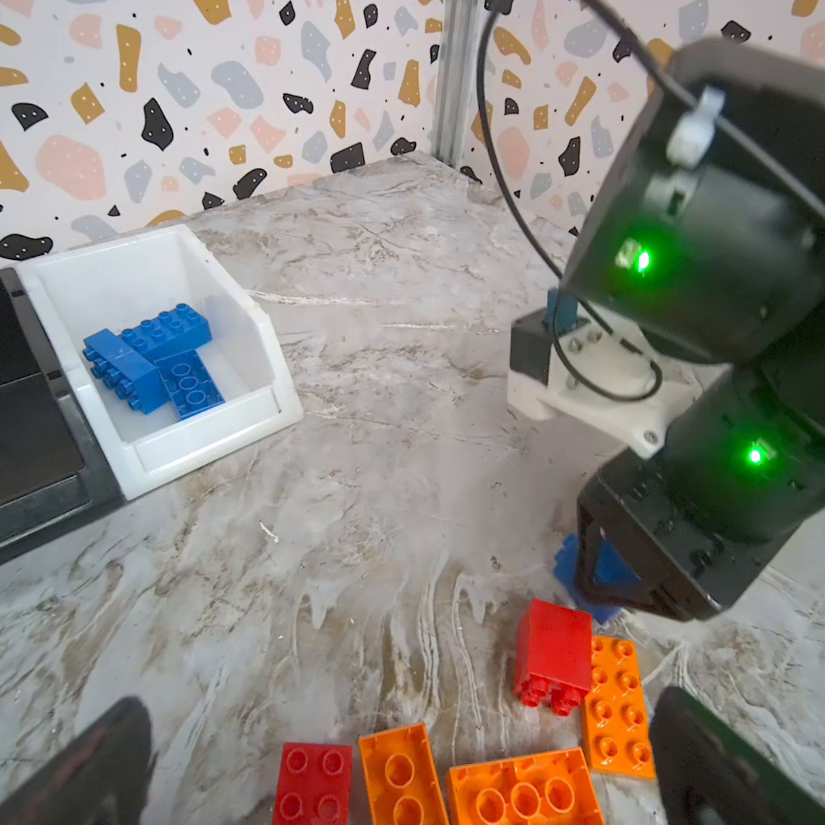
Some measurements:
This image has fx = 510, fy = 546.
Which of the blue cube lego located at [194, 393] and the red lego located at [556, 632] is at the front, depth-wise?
red lego
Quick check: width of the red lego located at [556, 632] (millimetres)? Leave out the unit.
37
